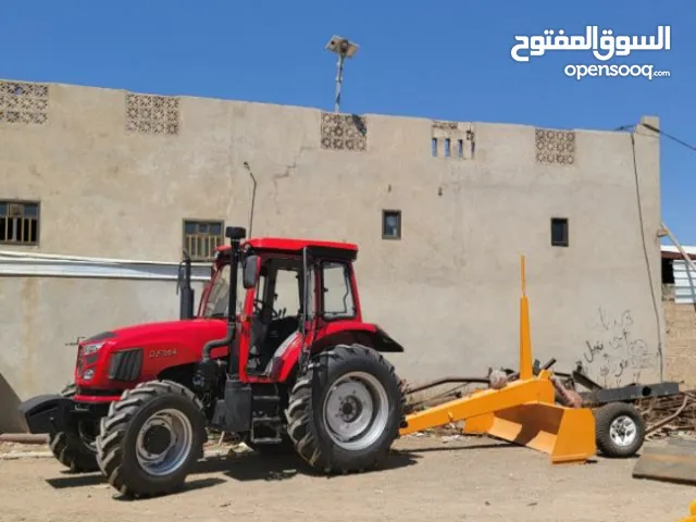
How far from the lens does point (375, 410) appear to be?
8695 mm

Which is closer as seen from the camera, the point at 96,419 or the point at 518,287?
the point at 96,419

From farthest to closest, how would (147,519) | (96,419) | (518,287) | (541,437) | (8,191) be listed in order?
(518,287) > (8,191) > (541,437) > (96,419) > (147,519)

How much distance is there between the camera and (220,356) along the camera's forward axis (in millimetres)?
7918

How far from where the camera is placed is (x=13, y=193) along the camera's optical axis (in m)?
11.9

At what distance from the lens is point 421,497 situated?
7227 mm

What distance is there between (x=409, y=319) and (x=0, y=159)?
282 inches

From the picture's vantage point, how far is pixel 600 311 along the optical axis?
14.8m

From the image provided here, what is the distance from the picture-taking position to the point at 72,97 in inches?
485

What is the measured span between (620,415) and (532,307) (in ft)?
16.4

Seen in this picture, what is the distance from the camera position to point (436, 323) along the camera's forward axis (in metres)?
13.9

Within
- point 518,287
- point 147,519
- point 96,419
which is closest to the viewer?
point 147,519

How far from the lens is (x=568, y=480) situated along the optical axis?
8086mm

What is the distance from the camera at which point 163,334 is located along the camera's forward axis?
7.72 meters

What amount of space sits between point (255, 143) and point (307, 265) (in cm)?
534

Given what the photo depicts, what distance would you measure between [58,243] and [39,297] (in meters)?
0.89

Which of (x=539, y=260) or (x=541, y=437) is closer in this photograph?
(x=541, y=437)

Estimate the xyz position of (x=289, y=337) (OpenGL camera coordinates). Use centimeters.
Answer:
(-63, -83, -841)

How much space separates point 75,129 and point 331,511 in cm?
821

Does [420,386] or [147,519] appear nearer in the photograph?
[147,519]

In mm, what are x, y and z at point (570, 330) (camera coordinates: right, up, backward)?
(4176, -1297, -14562)

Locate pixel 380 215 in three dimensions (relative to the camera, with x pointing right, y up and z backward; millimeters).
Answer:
(569, 800, -13750)

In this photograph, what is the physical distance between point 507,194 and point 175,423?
8.95 metres
